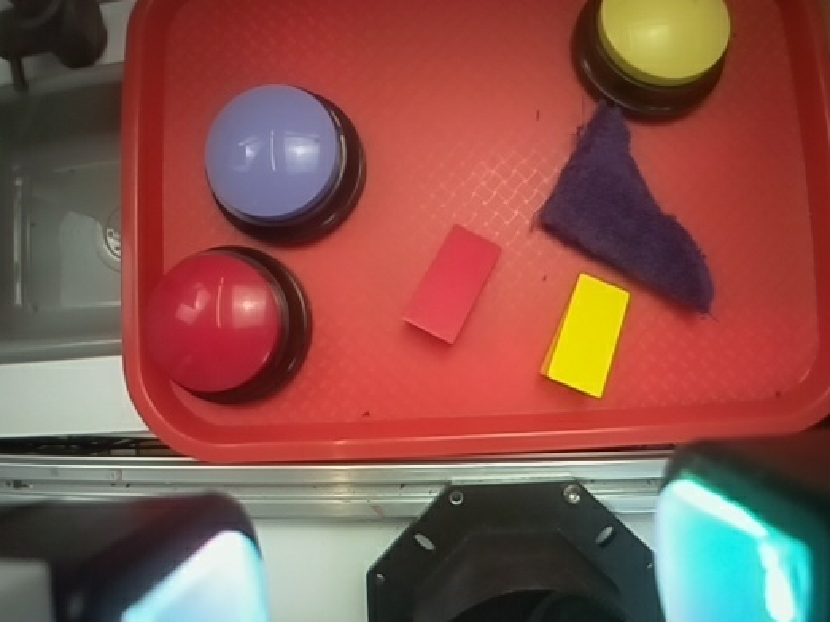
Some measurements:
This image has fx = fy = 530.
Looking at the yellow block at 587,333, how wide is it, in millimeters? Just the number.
32
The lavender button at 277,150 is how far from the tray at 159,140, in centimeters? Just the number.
9.0
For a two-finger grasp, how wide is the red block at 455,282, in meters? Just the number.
0.030
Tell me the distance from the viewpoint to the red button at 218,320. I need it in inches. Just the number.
10.2
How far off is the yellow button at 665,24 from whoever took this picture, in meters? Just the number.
0.261
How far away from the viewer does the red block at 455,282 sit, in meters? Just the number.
0.279
